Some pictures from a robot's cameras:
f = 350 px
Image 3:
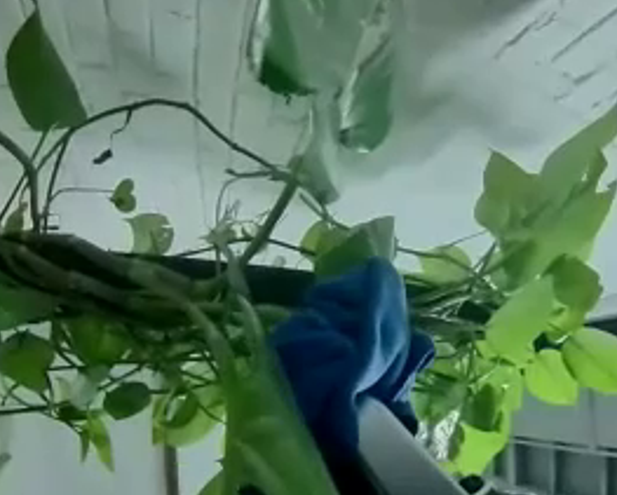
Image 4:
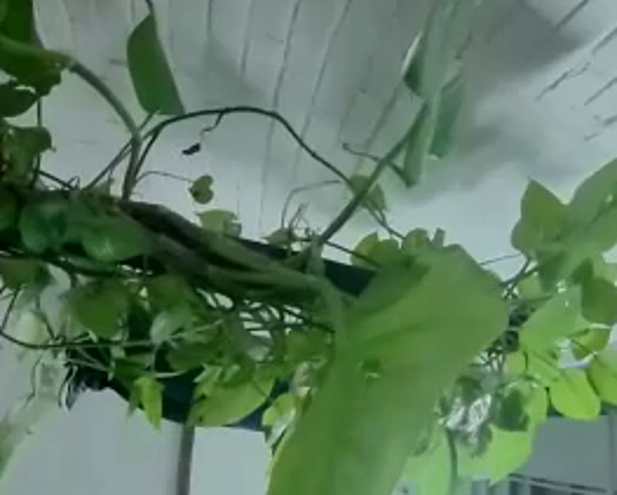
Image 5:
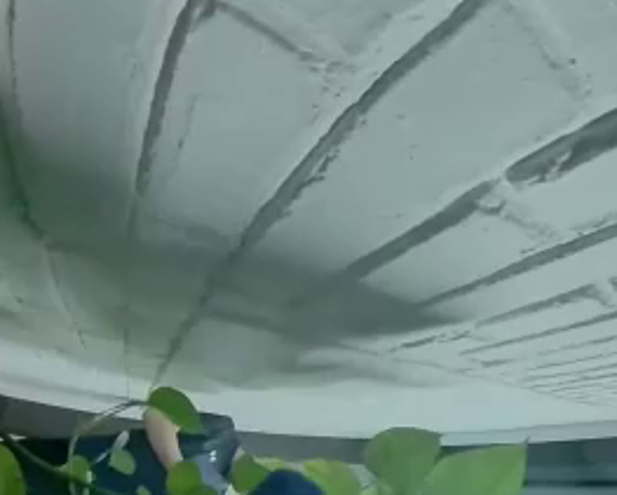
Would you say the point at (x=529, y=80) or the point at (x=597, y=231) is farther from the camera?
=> point at (x=597, y=231)
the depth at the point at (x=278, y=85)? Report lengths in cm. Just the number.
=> 13.3
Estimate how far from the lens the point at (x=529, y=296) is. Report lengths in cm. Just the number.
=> 22.3
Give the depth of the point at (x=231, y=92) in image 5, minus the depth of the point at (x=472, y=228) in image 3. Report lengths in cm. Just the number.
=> -80.4
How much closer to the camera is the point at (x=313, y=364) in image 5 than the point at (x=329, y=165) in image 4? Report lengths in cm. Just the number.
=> 36.9
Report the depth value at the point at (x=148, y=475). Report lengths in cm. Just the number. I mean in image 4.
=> 374.0
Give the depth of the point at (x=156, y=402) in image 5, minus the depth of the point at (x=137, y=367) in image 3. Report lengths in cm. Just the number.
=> 9.1
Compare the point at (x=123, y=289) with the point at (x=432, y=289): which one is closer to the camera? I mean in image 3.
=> point at (x=123, y=289)
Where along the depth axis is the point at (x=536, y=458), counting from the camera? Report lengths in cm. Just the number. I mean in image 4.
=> 215.0
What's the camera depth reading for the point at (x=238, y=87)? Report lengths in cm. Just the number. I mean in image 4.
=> 70.7
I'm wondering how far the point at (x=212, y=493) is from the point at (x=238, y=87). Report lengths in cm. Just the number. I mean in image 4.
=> 447.3
